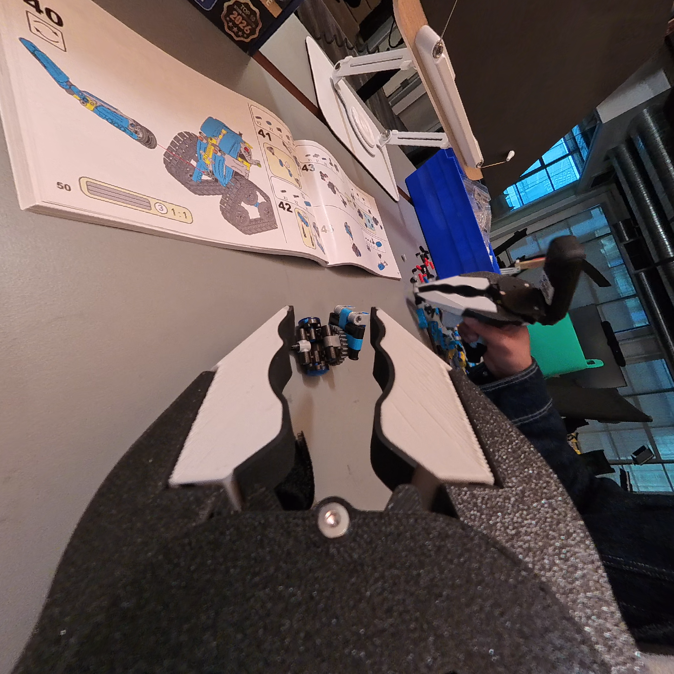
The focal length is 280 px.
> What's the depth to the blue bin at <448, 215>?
I'd say 0.571 meters.
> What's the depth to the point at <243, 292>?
I'd say 0.173 meters.
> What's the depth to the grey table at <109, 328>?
I'd say 0.114 meters.
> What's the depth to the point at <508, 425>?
I'd say 0.075 meters.
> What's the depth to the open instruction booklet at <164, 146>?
I'd say 0.156 meters.
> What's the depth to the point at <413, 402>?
I'd say 0.081 meters.
